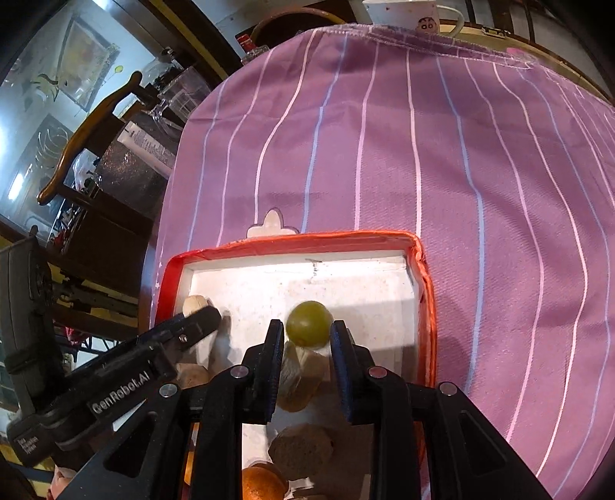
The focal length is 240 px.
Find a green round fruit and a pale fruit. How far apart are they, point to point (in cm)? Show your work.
Green round fruit: at (309, 323), depth ≈ 11.2 cm
Pale fruit: at (298, 378), depth ≈ 11.1 cm
Gap in the image plane ≈ 3.1 cm
Depth gap = 11.2 - 11.1 = 0.1 cm
Total distance = sqrt(gap in the image plane^2 + depth gap^2) = sqrt(3.1^2 + 0.1^2) = 3.1 cm
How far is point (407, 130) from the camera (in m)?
0.15
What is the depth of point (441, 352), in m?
0.11
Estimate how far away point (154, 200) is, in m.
0.50
